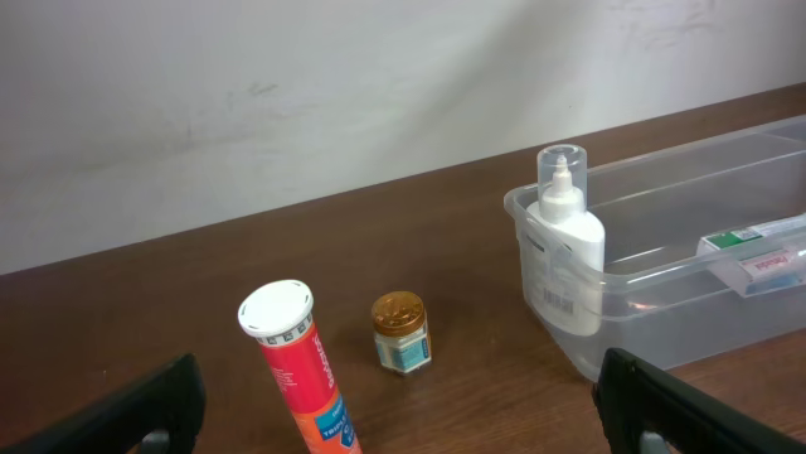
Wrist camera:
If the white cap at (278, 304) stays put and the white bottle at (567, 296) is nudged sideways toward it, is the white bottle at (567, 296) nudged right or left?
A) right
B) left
B
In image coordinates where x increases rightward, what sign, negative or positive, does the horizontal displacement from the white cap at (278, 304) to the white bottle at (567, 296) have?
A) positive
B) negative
A
